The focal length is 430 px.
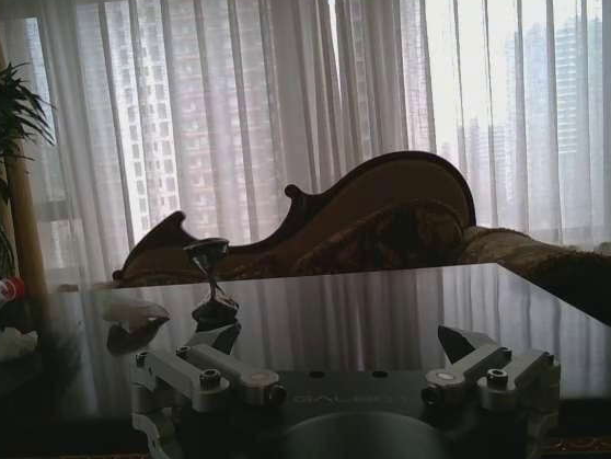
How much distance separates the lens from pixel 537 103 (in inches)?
95.28

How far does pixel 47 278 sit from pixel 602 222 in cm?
346.0

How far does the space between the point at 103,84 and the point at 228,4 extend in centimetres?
89.2

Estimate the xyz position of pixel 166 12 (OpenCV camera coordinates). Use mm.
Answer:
(-813, -1276, 2533)

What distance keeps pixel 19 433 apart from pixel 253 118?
7.859 feet

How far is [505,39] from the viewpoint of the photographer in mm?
2414

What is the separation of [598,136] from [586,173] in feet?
0.745

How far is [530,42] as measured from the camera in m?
2.398

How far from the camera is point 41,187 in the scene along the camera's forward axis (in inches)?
106.78

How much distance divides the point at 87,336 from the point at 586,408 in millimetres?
499

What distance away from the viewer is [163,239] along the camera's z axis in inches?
80.31

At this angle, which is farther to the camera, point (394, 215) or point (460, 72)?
point (460, 72)

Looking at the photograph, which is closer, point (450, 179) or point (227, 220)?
point (450, 179)

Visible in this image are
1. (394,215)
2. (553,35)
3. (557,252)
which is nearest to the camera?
(557,252)

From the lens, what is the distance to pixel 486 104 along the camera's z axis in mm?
2453

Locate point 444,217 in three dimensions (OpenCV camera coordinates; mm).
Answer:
(543, -48, 1662)

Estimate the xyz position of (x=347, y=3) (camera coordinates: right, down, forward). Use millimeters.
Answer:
(245, -1308, 2472)

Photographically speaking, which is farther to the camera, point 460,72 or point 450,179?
point 460,72

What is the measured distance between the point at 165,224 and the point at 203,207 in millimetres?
595

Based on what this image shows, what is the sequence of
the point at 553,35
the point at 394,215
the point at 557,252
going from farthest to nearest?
the point at 553,35 > the point at 394,215 > the point at 557,252

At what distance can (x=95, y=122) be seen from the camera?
263.9 centimetres

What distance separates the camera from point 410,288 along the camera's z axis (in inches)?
22.97

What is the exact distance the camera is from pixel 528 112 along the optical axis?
7.967 feet
